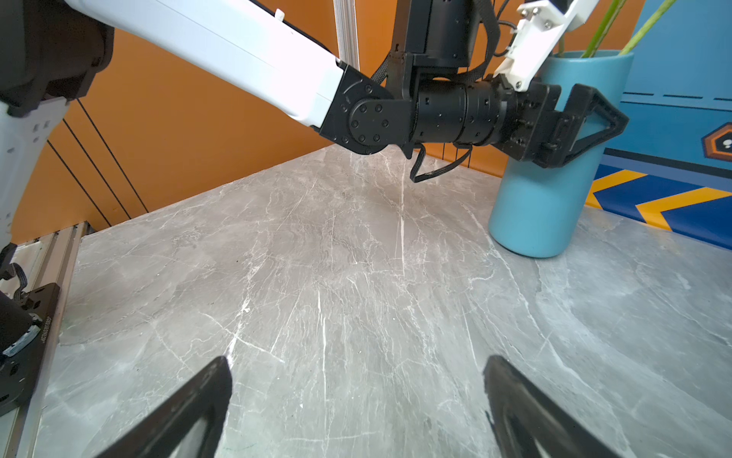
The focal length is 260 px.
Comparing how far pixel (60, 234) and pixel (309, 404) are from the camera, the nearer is pixel (309, 404).
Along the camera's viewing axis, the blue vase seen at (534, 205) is 12.1 inches out.
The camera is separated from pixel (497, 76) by 10.1 inches.
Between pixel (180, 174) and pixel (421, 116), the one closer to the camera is pixel (421, 116).
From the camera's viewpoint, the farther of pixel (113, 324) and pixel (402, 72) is pixel (113, 324).
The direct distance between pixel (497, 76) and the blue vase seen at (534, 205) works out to 5.8 inches.
